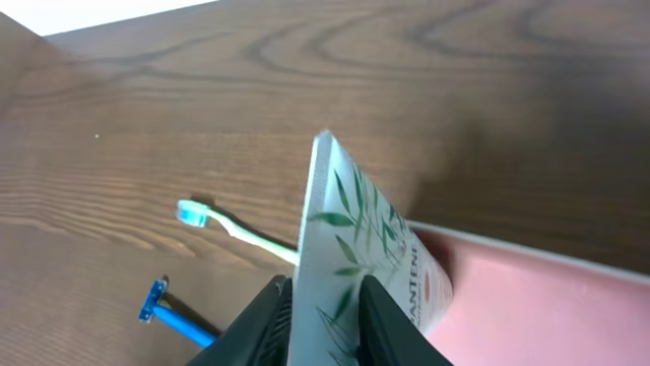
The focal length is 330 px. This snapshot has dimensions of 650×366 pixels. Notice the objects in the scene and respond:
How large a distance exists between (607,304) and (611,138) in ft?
0.391

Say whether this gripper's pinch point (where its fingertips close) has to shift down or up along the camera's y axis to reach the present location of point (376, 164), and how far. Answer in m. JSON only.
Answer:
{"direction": "up", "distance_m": 0.051}

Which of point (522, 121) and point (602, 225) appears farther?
point (522, 121)

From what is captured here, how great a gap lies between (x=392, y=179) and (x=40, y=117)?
576 millimetres

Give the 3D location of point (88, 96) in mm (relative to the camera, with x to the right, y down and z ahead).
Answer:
(-354, -130, 496)

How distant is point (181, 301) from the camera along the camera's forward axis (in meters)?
0.331

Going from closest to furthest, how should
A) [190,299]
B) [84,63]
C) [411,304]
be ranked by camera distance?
[411,304] → [190,299] → [84,63]

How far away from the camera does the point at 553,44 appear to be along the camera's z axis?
0.910ft

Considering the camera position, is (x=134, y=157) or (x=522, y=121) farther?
(x=134, y=157)

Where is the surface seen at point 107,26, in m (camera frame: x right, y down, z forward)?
(-0.354, -0.254, 0.537)

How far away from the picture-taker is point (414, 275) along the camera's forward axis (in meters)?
0.140

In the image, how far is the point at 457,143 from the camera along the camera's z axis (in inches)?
11.07

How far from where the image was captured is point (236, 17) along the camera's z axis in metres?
0.430

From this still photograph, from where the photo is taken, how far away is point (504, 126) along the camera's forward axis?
0.892ft

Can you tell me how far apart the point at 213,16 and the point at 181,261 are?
0.325 m

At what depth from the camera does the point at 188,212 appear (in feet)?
1.141

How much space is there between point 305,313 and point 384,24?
0.338 meters

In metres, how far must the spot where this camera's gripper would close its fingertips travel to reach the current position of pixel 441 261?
0.189

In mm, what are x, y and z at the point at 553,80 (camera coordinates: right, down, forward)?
(190, -83, 269)

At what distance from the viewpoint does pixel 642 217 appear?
22.3 centimetres

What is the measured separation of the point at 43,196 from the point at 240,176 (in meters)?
0.327

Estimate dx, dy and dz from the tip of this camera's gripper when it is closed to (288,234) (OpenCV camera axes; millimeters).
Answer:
(-31, 15, 217)

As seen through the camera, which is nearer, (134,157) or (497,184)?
(497,184)

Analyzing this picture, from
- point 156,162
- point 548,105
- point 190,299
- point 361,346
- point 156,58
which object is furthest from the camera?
point 156,58

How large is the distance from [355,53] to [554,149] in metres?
0.204

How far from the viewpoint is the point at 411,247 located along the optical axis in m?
0.140

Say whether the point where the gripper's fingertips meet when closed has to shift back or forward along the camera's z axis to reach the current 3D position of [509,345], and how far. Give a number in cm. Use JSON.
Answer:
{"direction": "forward", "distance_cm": 13.1}
